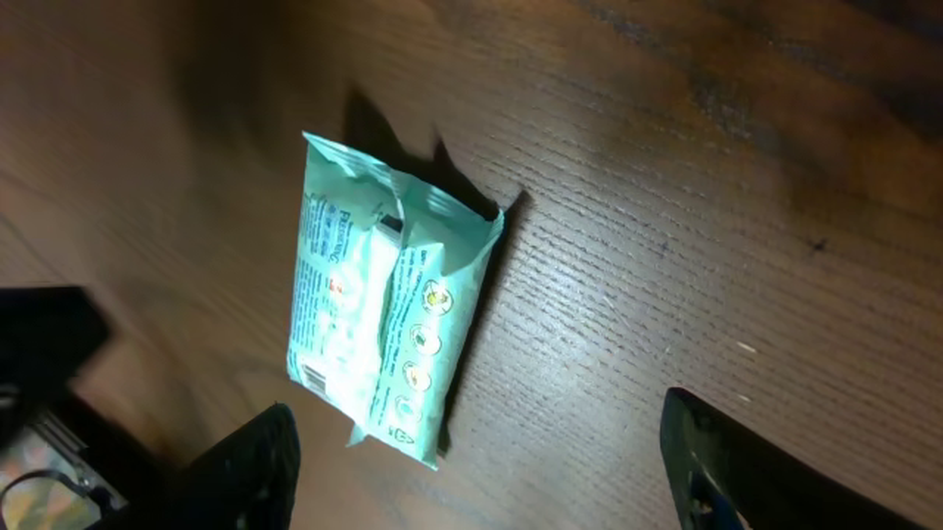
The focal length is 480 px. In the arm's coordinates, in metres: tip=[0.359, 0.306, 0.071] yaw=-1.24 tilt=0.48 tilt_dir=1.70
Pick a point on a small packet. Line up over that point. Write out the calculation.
Small packet: at (394, 242)
Going straight down, the gripper lands at: (575, 297)
Offset right in the picture ≈ -0.054 m
Offset up in the picture ≈ 0.019 m
Picture right, in the arm's axes = (cos(yaw), sin(yaw)) = (cos(-1.24), sin(-1.24)) = (0.325, -0.946)
Picture up, in the arm's axes = (-sin(yaw), cos(yaw)) = (0.946, 0.325)
Move = offset right × picture right + offset up × picture up = -0.054 × (0.325, -0.946) + 0.019 × (0.946, 0.325) = (0.000, 0.057) m
New position = tip + move = (0.359, 0.306) + (0.000, 0.057) = (0.359, 0.363) m
Length of the move = √(0.000² + 0.057²) = 0.057 m
Lined up before the move (within 0.02 m)? 0.057 ≥ 0.02, so no
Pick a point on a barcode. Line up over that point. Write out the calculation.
Barcode: at (316, 383)
Going straight down, the gripper lands at: (575, 297)
Offset right in the picture ≈ -0.103 m
Offset up in the picture ≈ -0.053 m
Picture right, in the arm's axes = (cos(yaw), sin(yaw)) = (cos(-1.24), sin(-1.24)) = (0.325, -0.946)
Picture up, in the arm's axes = (-sin(yaw), cos(yaw)) = (0.946, 0.325)
Move = offset right × picture right + offset up × picture up = -0.103 × (0.325, -0.946) + (-0.053) × (0.946, 0.325) = (-0.084, 0.080) m
New position = tip + move = (0.359, 0.306) + (-0.084, 0.080) = (0.275, 0.386) m
Length of the move = √((-0.084)² + 0.080²) = 0.116 m
Lined up before the move (within 0.02 m)? 0.116 ≥ 0.02, so no
